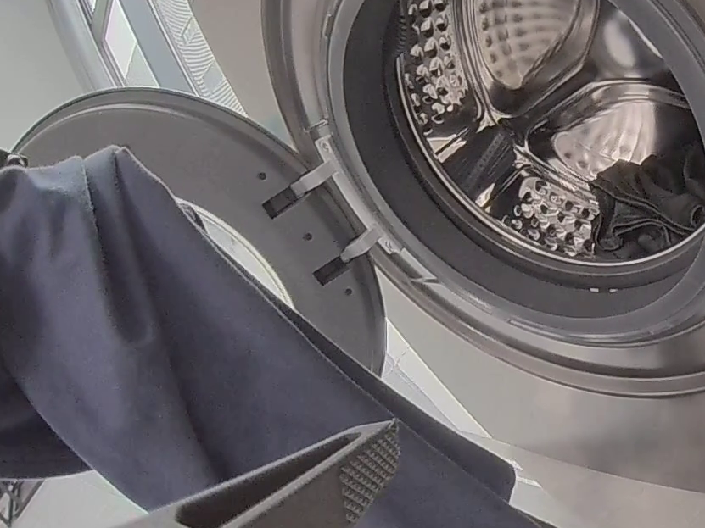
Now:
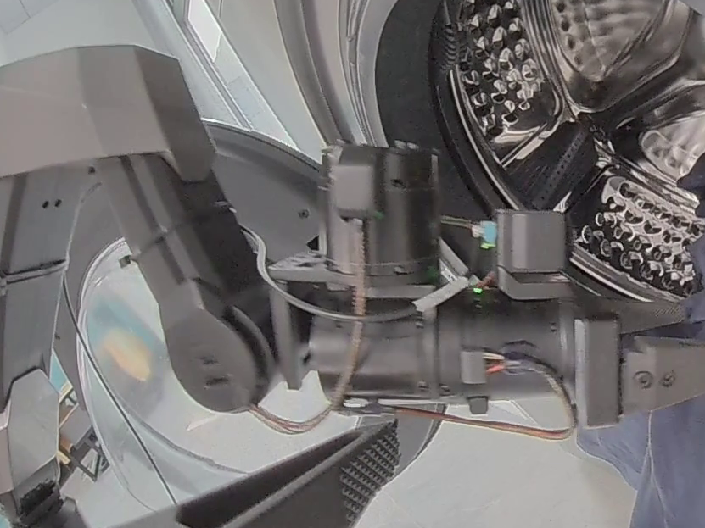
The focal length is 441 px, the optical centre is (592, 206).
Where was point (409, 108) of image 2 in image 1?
[365, 86]
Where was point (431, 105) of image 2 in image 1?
[381, 88]
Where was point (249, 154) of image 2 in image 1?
[209, 120]
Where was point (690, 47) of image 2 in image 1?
[593, 54]
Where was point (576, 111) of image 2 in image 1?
[496, 116]
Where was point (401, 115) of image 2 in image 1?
[359, 91]
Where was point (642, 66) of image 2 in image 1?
[554, 73]
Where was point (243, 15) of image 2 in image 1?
[218, 4]
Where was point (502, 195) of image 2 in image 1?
[434, 171]
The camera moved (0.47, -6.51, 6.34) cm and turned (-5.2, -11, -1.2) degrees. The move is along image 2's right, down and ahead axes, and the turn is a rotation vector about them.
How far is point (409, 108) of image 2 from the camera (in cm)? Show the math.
In image 1: (365, 86)
Lens distortion: too large to triangulate
Depth ~ 26.9 cm
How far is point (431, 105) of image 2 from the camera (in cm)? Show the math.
In image 1: (381, 88)
Lens distortion: too large to triangulate
Depth ~ 28.8 cm
